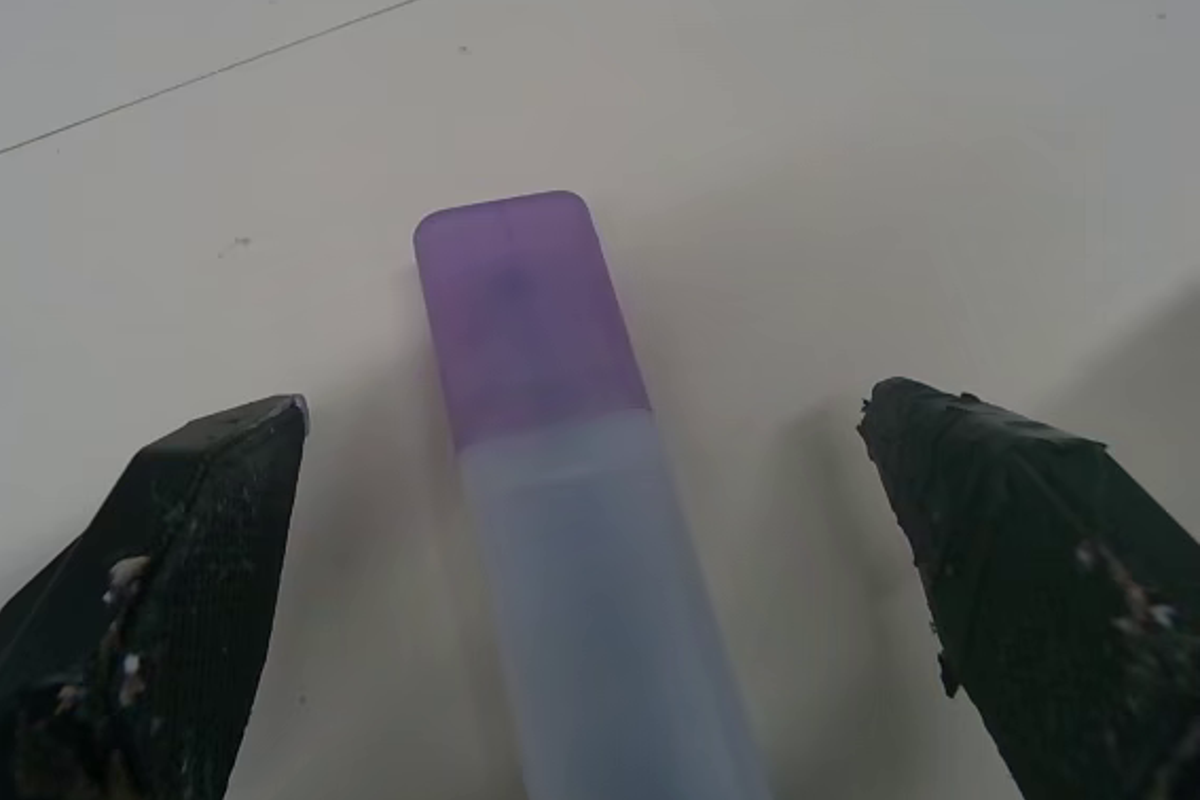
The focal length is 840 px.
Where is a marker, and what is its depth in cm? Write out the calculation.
Location: (532, 343)
Opposite edges: (488, 565), (678, 511)
Size in pixels = √((678 - 488)² + (565 - 511)²) = 198 px
Actual size ≈ 2.5 cm
Distance = focal length · actual size / size in pixels = 840 · 2.5 / 198 = 10.6 cm
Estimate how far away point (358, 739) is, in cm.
9.9
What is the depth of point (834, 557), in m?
0.110
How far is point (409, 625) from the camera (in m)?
0.107
